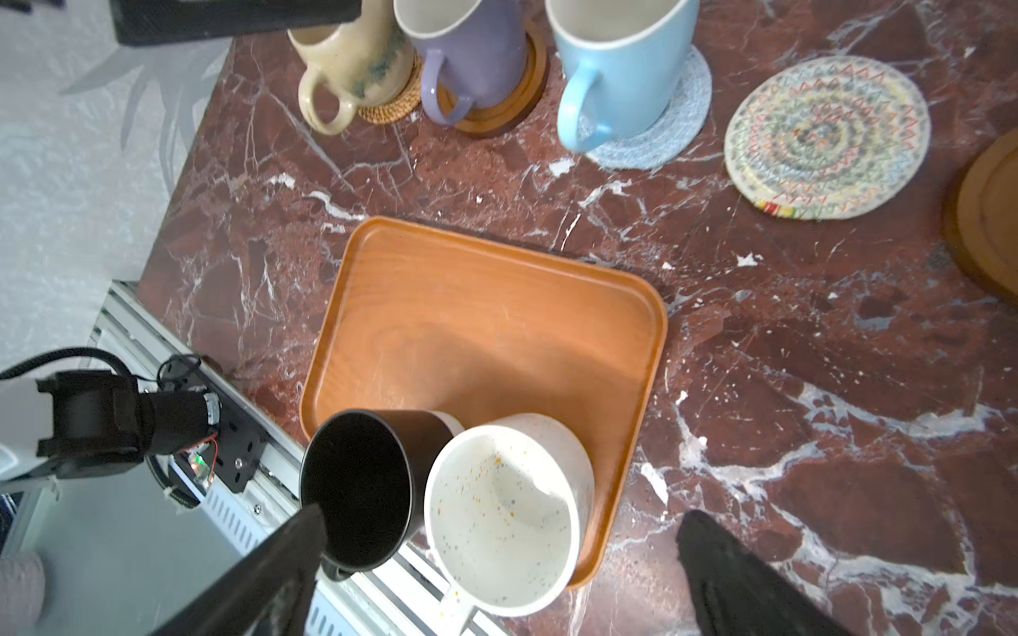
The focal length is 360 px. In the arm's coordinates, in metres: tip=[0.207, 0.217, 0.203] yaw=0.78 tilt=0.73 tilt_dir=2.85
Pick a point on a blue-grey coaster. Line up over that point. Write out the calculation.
Blue-grey coaster: at (652, 149)
Where the gripper would land: (592, 431)
Offset right in the image ≈ 0.054 m
Offset up in the image ≈ 0.201 m
Image right, in the arm's axes = (cos(yaw), sin(yaw)) = (cos(0.78), sin(0.78)) = (0.711, 0.703)
Image up, in the arm's axes = (-sin(yaw), cos(yaw)) = (-0.703, 0.711)
Move = offset right × image right + offset up × image up = 0.054 × (0.711, 0.703) + 0.201 × (-0.703, 0.711) = (-0.103, 0.181) m
Target = tip + move = (0.207, 0.217) + (-0.103, 0.181) = (0.104, 0.398) m
Length of the move = √((-0.103)² + 0.181²) = 0.208 m
Lined up before the move (within 0.02 m)? 0.208 ≥ 0.02, so no
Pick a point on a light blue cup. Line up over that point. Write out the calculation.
Light blue cup: at (623, 43)
Where the gripper would land: (592, 431)
Offset right in the image ≈ 0.039 m
Offset up in the image ≈ 0.200 m
Image right, in the arm's axes = (cos(yaw), sin(yaw)) = (cos(0.78), sin(0.78)) = (0.711, 0.703)
Image up, in the arm's axes = (-sin(yaw), cos(yaw)) = (-0.703, 0.711)
Move = offset right × image right + offset up × image up = 0.039 × (0.711, 0.703) + 0.200 × (-0.703, 0.711) = (-0.113, 0.170) m
Target = tip + move = (0.207, 0.217) + (-0.113, 0.170) = (0.094, 0.387) m
Length of the move = √((-0.113)² + 0.170²) = 0.204 m
Lined up before the move (within 0.02 m)? 0.204 ≥ 0.02, so no
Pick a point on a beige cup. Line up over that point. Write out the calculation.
Beige cup: at (358, 56)
Where the gripper would land: (592, 431)
Offset right in the image ≈ -0.174 m
Offset up in the image ≈ 0.295 m
Image right, in the arm's axes = (cos(yaw), sin(yaw)) = (cos(0.78), sin(0.78)) = (0.711, 0.703)
Image up, in the arm's axes = (-sin(yaw), cos(yaw)) = (-0.703, 0.711)
Move = offset right × image right + offset up × image up = -0.174 × (0.711, 0.703) + 0.295 × (-0.703, 0.711) = (-0.331, 0.087) m
Target = tip + move = (0.207, 0.217) + (-0.331, 0.087) = (-0.124, 0.304) m
Length of the move = √((-0.331)² + 0.087²) = 0.342 m
Lined up before the move (within 0.02 m)? 0.342 ≥ 0.02, so no
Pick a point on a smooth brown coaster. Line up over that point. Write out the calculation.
Smooth brown coaster: at (485, 122)
Where the gripper would land: (592, 431)
Offset right in the image ≈ -0.083 m
Offset up in the image ≈ 0.255 m
Image right, in the arm's axes = (cos(yaw), sin(yaw)) = (cos(0.78), sin(0.78)) = (0.711, 0.703)
Image up, in the arm's axes = (-sin(yaw), cos(yaw)) = (-0.703, 0.711)
Move = offset right × image right + offset up × image up = -0.083 × (0.711, 0.703) + 0.255 × (-0.703, 0.711) = (-0.238, 0.123) m
Target = tip + move = (0.207, 0.217) + (-0.238, 0.123) = (-0.031, 0.340) m
Length of the move = √((-0.238)² + 0.123²) = 0.268 m
Lined up before the move (within 0.02 m)? 0.268 ≥ 0.02, so no
